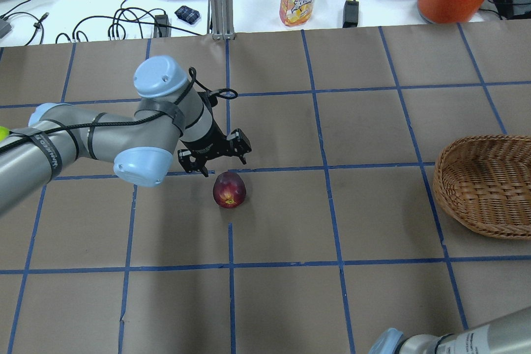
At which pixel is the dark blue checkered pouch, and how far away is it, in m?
(190, 15), 1.208 m
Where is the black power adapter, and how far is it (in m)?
(165, 31), 1.171 m
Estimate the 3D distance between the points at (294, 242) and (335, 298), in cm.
14.6
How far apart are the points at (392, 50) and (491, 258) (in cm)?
61.9
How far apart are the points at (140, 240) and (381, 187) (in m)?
0.600
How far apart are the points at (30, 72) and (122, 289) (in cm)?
74.3
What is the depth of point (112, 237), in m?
0.831
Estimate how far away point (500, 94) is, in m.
0.935
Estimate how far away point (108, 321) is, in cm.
74.8
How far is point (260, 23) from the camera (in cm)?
120.3
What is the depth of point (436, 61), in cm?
99.2
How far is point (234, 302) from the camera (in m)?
0.751
